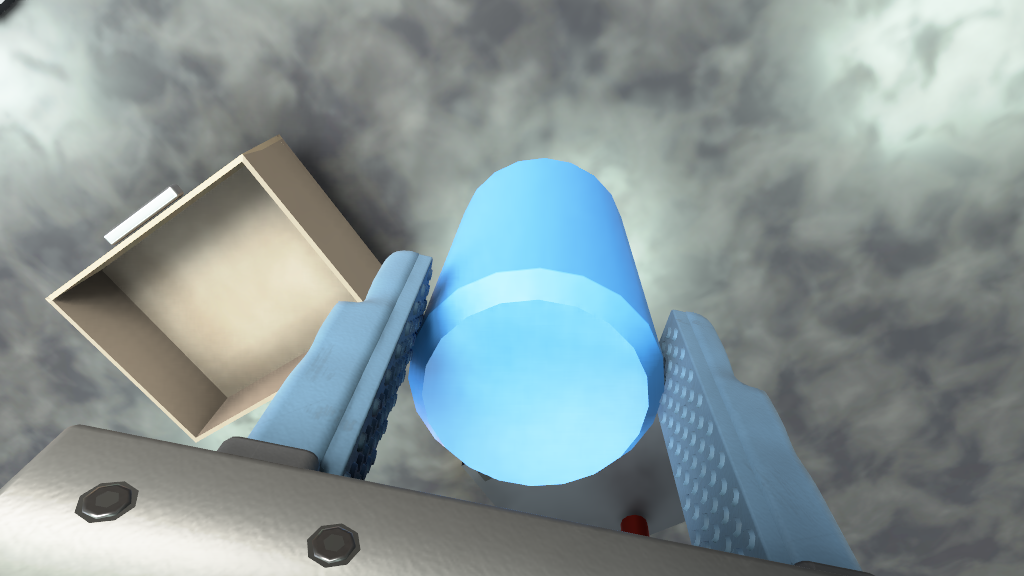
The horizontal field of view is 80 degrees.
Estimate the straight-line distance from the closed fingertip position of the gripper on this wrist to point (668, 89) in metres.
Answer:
0.270

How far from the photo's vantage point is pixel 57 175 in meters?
0.420

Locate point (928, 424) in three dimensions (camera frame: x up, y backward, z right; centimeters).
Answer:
(-10.5, -46.9, 32.1)

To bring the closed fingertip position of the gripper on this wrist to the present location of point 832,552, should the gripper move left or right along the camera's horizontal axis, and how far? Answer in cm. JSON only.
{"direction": "right", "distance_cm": 3.8}

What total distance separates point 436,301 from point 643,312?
1.84 inches

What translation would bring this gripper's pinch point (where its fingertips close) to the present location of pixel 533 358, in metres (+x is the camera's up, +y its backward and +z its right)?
(-0.008, 0.020, -0.003)

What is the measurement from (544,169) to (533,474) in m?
0.100

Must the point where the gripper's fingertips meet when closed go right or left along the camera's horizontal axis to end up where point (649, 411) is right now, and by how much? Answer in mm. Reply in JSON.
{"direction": "right", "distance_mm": 23}

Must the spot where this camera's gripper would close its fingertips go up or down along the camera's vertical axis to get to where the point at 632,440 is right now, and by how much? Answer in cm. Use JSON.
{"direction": "down", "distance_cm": 2.8}

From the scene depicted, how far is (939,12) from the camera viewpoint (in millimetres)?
346

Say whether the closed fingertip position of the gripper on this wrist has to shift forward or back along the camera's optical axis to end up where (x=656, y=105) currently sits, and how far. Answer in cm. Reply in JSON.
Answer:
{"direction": "forward", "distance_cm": 22.5}

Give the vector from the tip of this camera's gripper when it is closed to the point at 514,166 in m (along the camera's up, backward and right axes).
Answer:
(0.049, -0.058, -0.007)

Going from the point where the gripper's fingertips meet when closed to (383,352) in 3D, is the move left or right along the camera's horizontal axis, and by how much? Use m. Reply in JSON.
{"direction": "left", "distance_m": 0.031}

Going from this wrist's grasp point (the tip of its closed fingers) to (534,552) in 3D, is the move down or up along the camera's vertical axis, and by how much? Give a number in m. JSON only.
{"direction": "down", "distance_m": 0.019}

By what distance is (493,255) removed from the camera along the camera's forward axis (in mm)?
140

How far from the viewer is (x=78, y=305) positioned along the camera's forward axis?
390 mm

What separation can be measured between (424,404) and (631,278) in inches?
2.30

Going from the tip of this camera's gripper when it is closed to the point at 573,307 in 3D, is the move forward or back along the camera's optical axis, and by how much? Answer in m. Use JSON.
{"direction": "back", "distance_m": 0.026}

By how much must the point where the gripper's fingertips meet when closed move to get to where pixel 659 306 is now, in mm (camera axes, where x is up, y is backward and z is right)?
(-6, -285, 98)

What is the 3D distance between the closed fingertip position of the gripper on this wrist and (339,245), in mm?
249
